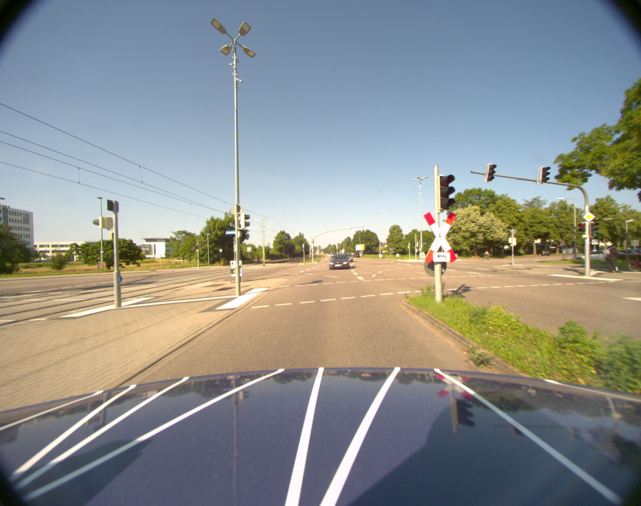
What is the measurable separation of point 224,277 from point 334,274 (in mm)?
9278

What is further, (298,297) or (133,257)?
(133,257)

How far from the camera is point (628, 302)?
22.5 feet

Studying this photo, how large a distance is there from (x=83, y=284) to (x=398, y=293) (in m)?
20.8

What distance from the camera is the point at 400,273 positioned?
17.2 meters

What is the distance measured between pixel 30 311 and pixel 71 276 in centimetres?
2272

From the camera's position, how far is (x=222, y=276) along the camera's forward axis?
19.3m

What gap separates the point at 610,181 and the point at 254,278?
2219cm

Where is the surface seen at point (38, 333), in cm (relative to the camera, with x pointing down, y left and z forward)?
(188, 687, 545)

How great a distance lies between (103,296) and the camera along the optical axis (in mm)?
10771

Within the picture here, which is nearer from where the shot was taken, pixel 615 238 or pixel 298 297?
pixel 298 297

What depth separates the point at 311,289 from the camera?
10.2 meters

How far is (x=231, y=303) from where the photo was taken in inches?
315

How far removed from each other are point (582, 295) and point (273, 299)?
11118mm

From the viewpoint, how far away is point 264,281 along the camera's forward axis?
13843 mm

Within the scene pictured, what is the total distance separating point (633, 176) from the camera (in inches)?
451

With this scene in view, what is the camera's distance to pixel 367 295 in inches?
324

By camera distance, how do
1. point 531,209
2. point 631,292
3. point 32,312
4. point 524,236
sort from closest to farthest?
point 32,312, point 631,292, point 524,236, point 531,209

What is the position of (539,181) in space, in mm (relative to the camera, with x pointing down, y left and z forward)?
(-4041, -11925, 12340)

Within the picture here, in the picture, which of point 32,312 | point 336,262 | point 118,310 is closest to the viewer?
point 118,310

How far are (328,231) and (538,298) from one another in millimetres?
34800

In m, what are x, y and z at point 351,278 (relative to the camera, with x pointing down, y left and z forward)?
(1.43, -1.82, 14.05)

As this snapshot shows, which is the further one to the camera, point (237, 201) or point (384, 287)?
point (237, 201)
